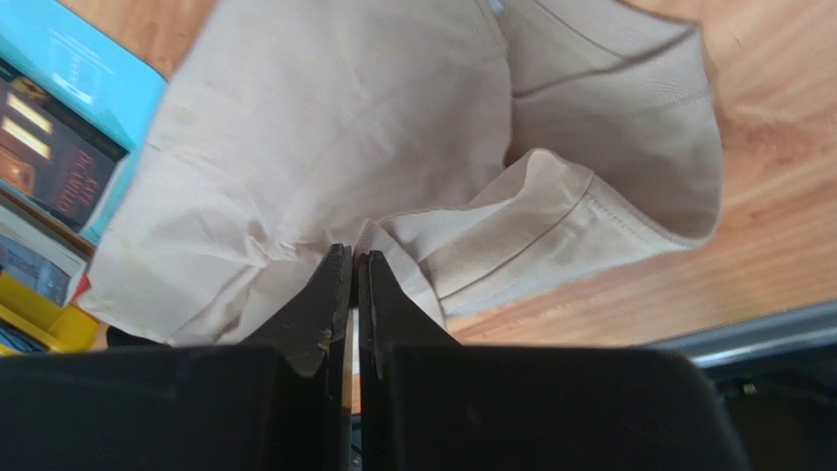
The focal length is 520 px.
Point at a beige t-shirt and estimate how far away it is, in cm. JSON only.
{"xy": [364, 91], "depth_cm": 28.4}
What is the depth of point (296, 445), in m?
0.049
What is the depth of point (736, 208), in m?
0.254
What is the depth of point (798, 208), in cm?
24.2
